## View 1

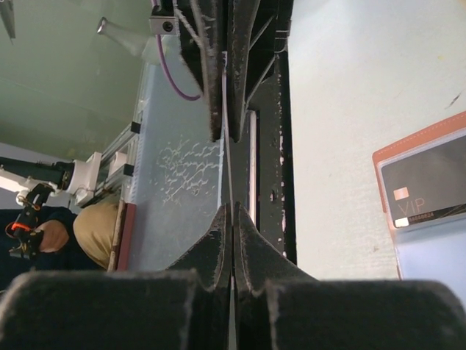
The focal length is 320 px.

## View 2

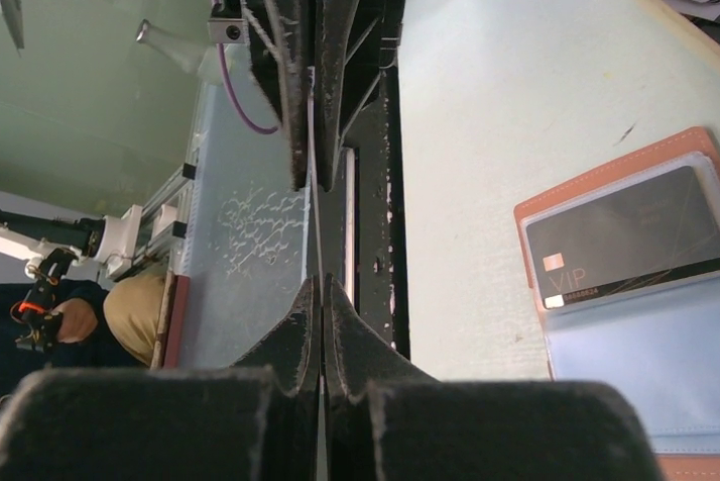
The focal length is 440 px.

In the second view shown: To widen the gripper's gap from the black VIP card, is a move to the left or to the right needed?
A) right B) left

B) left

